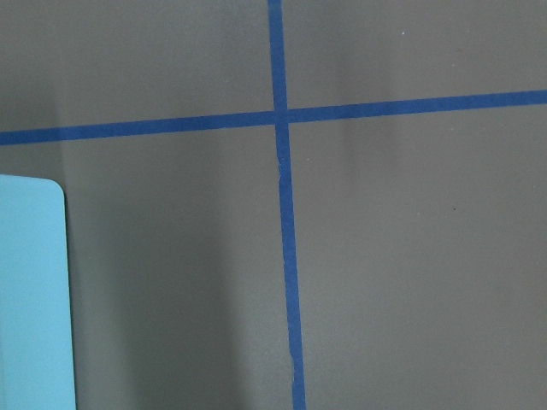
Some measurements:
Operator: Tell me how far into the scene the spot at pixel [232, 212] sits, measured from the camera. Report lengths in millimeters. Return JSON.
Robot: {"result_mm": 299}
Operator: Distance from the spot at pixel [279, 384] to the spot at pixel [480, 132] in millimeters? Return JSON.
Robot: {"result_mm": 248}
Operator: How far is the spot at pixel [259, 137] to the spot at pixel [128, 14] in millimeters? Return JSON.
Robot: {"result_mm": 131}
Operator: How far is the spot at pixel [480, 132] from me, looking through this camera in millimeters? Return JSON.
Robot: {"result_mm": 295}
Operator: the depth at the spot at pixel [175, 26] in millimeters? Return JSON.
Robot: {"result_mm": 289}
